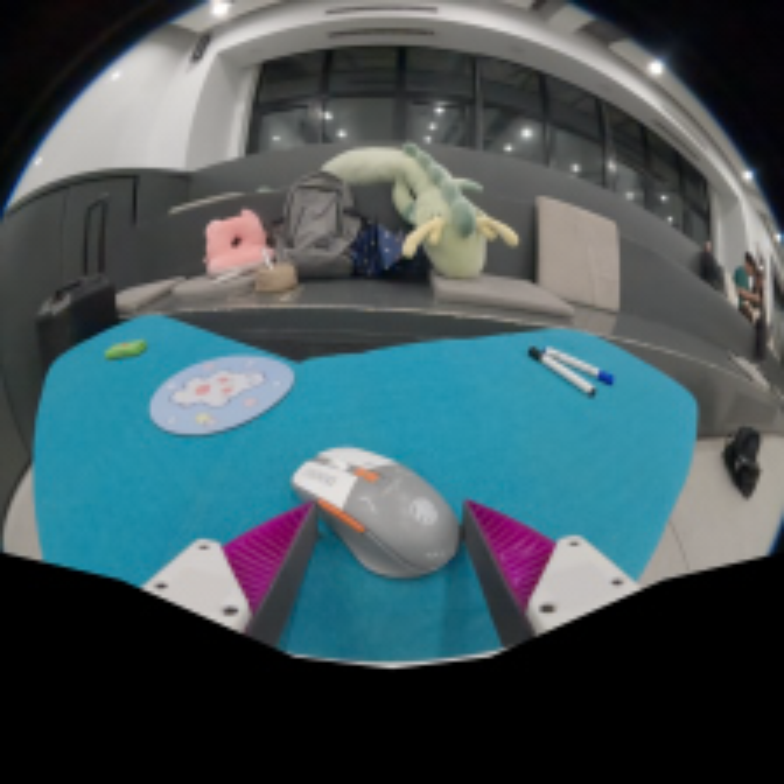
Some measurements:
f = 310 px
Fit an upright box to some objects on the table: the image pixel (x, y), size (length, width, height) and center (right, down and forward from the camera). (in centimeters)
1. gray computer mouse: [390, 516], [11.1, 5.6, 4.2], [-1.1, 7.8, 18.7] cm

